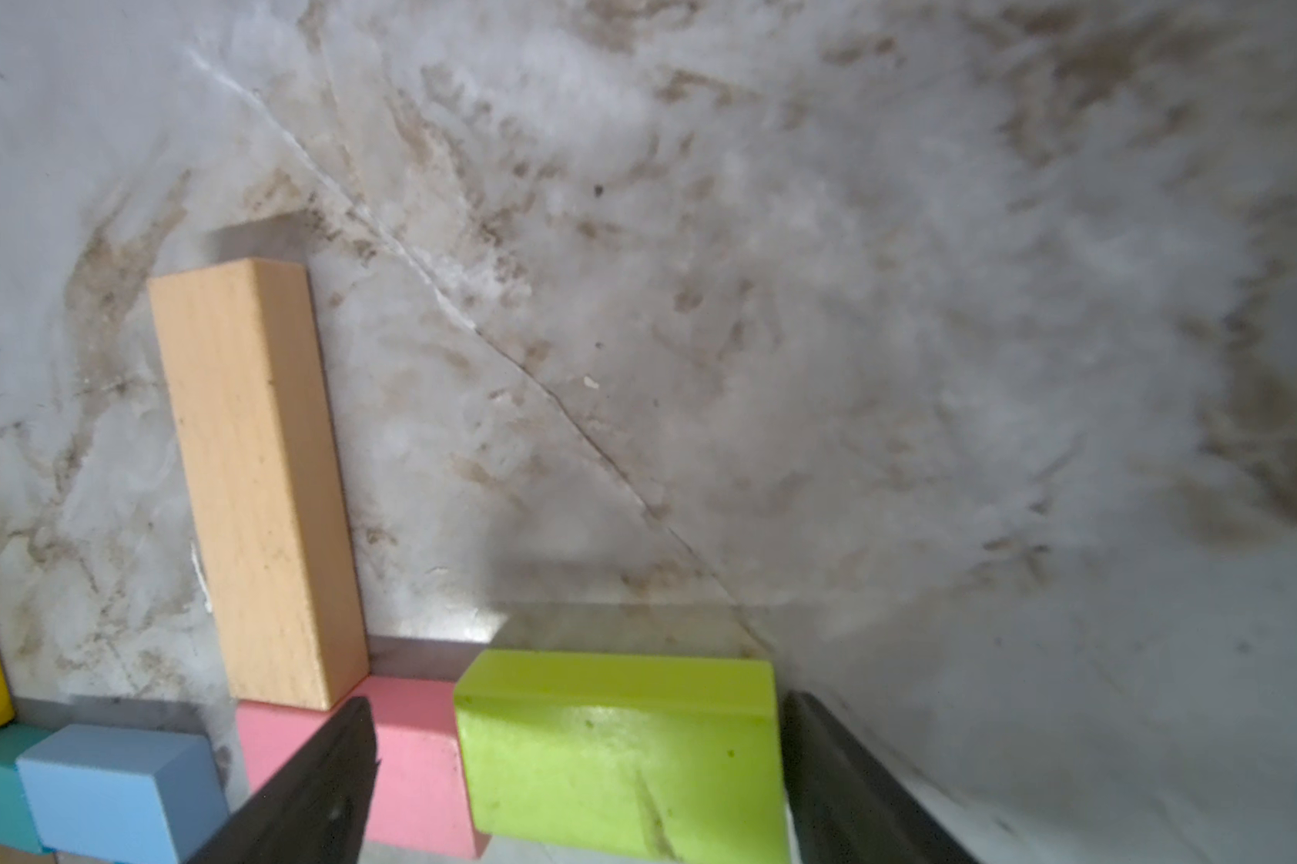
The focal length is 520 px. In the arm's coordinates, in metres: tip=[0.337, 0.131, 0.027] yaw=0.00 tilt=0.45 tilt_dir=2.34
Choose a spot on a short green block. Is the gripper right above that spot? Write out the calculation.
Short green block: pixel (619, 761)
Spot straight below the gripper: (584, 724)
Gap right in the image ~ 0.007 m
Gap up in the image ~ -0.005 m
Image right, in the arm's axes = (cos(yaw), sin(yaw)) = (cos(0.00), sin(0.00)) = (1.000, 0.000)
Image up, in the arm's axes = (-sin(yaw), cos(yaw)) = (0.000, 1.000)
Move = gap right * image right + gap up * image up = 0.007 * (1.000, 0.000) + (-0.005) * (0.000, 1.000) = (0.007, -0.005) m
Goal = tip + move = (0.337, 0.131) + (0.007, -0.005) = (0.344, 0.126) m
Distance to move = sqrt(0.007**2 + (-0.005)**2) = 0.009 m
Lined up (within 0.02 m)? 0.009 < 0.02, so yes
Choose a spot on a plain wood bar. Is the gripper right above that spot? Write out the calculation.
Plain wood bar: pixel (253, 483)
Spot straight below the gripper: (584, 724)
Gap right in the image ~ -0.072 m
Gap up in the image ~ 0.037 m
Image right, in the arm's axes = (cos(yaw), sin(yaw)) = (cos(0.00), sin(0.00)) = (1.000, 0.000)
Image up, in the arm's axes = (-sin(yaw), cos(yaw)) = (0.000, 1.000)
Move = gap right * image right + gap up * image up = -0.072 * (1.000, 0.000) + 0.037 * (0.000, 1.000) = (-0.072, 0.037) m
Goal = tip + move = (0.337, 0.131) + (-0.072, 0.037) = (0.265, 0.168) m
Distance to move = sqrt((-0.072)**2 + 0.037**2) = 0.081 m
Lined up (within 0.02 m)? 0.081 >= 0.02, so no
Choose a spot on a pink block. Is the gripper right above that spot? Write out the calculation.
Pink block: pixel (412, 768)
Spot straight below the gripper: (584, 724)
Gap right in the image ~ -0.036 m
Gap up in the image ~ -0.017 m
Image right, in the arm's axes = (cos(yaw), sin(yaw)) = (cos(0.00), sin(0.00)) = (1.000, 0.000)
Image up, in the arm's axes = (-sin(yaw), cos(yaw)) = (0.000, 1.000)
Move = gap right * image right + gap up * image up = -0.036 * (1.000, 0.000) + (-0.017) * (0.000, 1.000) = (-0.036, -0.017) m
Goal = tip + move = (0.337, 0.131) + (-0.036, -0.017) = (0.301, 0.114) m
Distance to move = sqrt((-0.036)**2 + (-0.017)**2) = 0.040 m
Lined up (within 0.02 m)? 0.040 >= 0.02, so no
